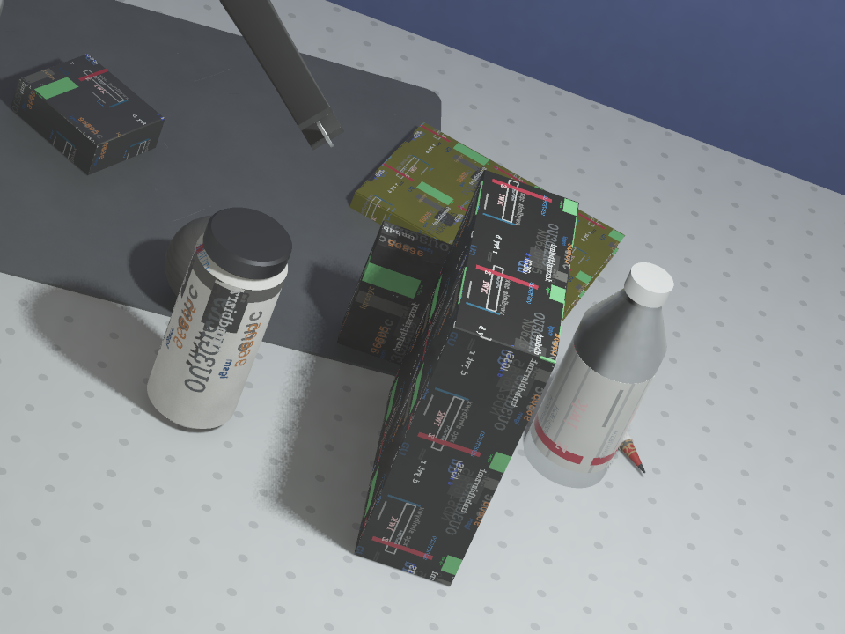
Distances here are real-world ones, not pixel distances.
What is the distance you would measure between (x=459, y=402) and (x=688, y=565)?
0.880 ft

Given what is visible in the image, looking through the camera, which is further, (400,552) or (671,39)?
(671,39)

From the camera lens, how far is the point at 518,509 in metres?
1.856

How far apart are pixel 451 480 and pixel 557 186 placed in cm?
48.4

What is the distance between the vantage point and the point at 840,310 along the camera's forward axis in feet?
7.054

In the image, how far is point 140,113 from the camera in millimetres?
1998

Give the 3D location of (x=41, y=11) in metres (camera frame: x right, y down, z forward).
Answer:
(-0.290, -0.232, 2.104)

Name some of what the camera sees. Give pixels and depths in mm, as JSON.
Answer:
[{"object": "bottle", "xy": [601, 381], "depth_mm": 1830}]

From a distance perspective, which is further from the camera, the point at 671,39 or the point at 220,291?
the point at 671,39

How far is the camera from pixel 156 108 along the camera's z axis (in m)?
2.058

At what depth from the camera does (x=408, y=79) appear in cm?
219.8

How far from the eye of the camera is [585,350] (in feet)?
5.999

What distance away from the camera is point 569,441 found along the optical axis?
6.119ft

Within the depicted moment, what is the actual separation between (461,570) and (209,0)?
60.7cm

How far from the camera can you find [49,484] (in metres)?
1.732

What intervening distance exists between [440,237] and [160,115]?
0.729ft

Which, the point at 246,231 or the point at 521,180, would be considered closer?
the point at 246,231

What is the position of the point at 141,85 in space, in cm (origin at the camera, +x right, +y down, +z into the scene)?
(-21.1, -17.3, 207.3)
